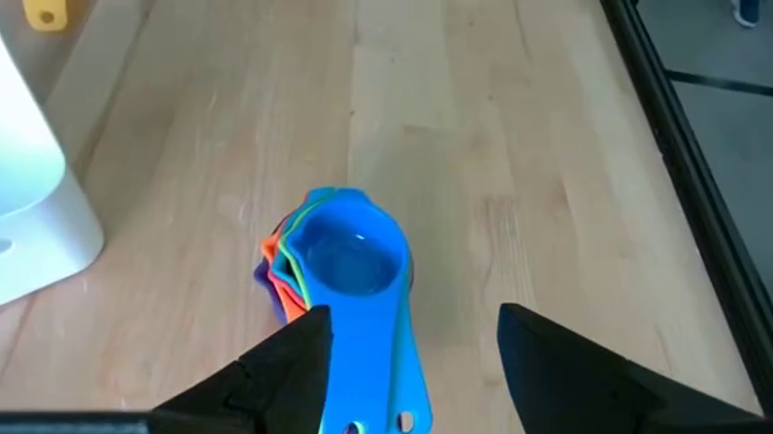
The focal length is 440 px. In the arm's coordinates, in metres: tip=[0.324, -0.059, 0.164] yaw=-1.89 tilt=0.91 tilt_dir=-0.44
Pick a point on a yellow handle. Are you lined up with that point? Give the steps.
Yellow handle: at (50, 22)
Where the gripper would land if lowered vertically: (362, 403)
Offset right in the image ≈ -0.261 m
Offset up in the image ≈ 0.311 m
Image right, in the arm's axes = (cos(yaw), sin(yaw)) = (cos(-1.89), sin(-1.89)) = (-0.314, -0.949)
Image up, in the arm's axes = (-sin(yaw), cos(yaw)) = (0.949, -0.314)
Move = offset right × image right + offset up × image up = -0.261 × (-0.314, -0.949) + 0.311 × (0.949, -0.314) = (0.377, 0.150) m
New position = tip + move = (0.324, -0.059) + (0.377, 0.150) = (0.701, 0.091) m
Distance to move = √(0.377² + 0.150²) = 0.406 m
Lined up (within 0.02 m)? 0.406 ≥ 0.02, so no
